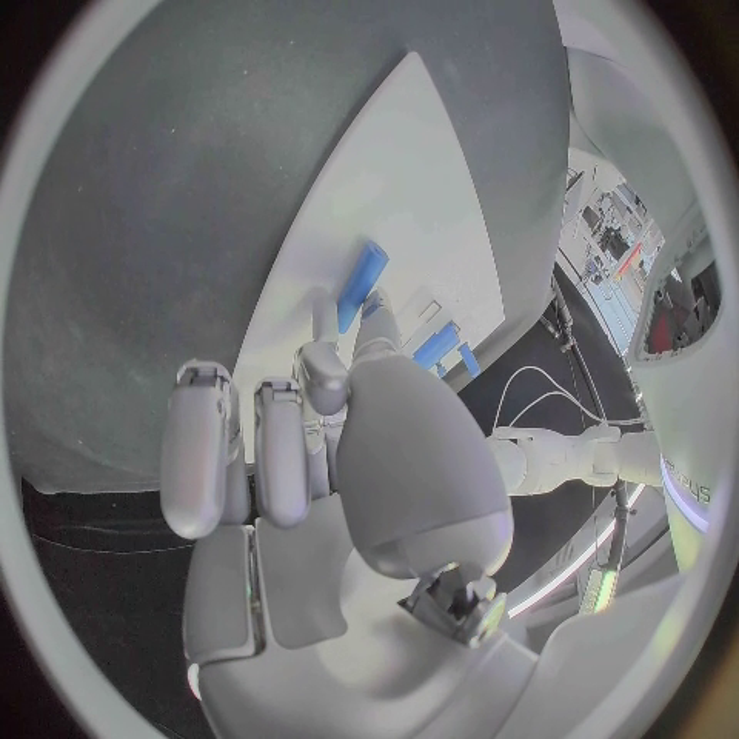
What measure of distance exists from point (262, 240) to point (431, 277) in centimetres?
12.5

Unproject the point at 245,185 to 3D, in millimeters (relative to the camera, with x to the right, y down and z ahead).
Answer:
(-47, -59, 64)

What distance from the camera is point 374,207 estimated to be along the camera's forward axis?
9.4 centimetres

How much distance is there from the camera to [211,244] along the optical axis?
72 millimetres

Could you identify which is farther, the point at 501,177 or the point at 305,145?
the point at 501,177

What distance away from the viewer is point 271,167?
64mm

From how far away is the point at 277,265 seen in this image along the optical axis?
0.313 feet

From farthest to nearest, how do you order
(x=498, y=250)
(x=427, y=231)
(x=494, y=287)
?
(x=494, y=287), (x=498, y=250), (x=427, y=231)

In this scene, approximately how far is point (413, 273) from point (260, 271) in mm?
103

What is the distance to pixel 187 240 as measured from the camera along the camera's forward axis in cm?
6.4

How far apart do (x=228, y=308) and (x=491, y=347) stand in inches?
20.09

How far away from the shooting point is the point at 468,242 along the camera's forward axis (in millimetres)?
143

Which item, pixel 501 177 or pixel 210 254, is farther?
pixel 501 177

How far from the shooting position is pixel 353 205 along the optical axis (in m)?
0.089

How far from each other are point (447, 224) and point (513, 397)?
0.706m

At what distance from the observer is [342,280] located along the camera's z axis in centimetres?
12.1

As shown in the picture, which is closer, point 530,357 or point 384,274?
point 384,274

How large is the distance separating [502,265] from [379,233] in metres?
0.175

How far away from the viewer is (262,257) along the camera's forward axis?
9.1 centimetres

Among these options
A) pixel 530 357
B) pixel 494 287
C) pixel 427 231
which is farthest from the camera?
pixel 530 357

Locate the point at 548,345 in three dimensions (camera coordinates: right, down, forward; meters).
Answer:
(0.667, -0.066, 0.560)

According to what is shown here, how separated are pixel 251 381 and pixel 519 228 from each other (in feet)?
0.914

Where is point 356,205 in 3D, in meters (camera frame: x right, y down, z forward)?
(-0.003, -0.064, 0.090)
